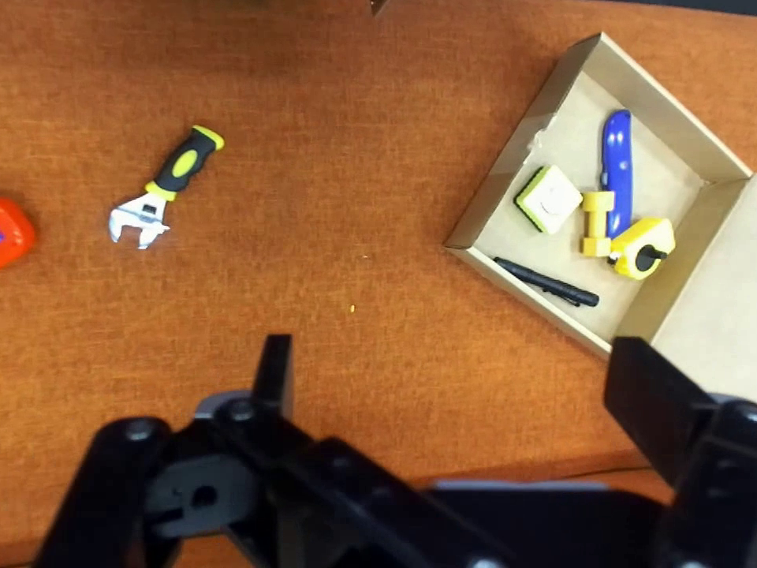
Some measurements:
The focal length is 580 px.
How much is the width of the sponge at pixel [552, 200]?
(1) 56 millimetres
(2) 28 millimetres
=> 1
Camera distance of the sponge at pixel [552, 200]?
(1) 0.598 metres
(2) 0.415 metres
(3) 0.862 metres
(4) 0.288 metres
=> 1
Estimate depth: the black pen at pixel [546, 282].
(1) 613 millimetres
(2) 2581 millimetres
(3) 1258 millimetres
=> 1
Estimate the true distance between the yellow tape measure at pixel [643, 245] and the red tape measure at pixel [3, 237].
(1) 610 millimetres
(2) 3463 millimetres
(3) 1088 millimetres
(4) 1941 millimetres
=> 1
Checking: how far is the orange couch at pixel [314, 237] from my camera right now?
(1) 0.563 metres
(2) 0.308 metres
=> 1
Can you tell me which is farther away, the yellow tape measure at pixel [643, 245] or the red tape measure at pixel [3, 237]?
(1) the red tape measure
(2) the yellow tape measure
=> 2
